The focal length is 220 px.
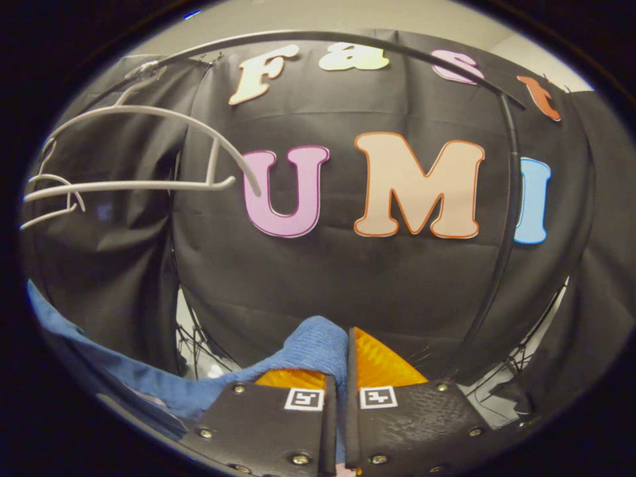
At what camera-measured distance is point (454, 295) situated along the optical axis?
19.54 inches

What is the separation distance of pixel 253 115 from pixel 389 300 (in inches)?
30.53

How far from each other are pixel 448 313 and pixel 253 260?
623mm

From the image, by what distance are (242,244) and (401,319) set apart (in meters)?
0.546

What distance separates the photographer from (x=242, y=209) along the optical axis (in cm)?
61.8

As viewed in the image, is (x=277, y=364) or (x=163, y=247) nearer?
(x=277, y=364)

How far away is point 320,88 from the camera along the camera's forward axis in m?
0.490

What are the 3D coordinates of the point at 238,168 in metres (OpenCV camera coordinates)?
(-0.255, -0.249, 0.603)

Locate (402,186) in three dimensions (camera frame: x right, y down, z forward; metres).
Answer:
(0.205, -0.147, 0.474)

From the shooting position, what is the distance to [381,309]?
1.807 ft

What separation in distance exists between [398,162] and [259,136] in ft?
1.374

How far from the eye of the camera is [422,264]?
509 millimetres

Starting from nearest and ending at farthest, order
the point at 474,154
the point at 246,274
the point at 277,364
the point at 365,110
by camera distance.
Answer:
the point at 277,364
the point at 474,154
the point at 365,110
the point at 246,274

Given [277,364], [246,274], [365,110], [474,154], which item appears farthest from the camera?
[246,274]

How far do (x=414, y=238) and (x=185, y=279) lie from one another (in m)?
0.818

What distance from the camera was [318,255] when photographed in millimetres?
575

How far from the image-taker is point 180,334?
69.7 cm

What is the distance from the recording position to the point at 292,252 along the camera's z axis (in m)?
0.593

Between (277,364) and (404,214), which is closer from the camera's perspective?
(277,364)

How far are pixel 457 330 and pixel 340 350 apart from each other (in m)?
0.649

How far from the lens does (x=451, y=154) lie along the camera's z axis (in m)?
0.414

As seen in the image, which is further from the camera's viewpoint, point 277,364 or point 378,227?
point 378,227

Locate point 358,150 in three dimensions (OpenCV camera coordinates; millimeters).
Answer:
(98, -256, 486)
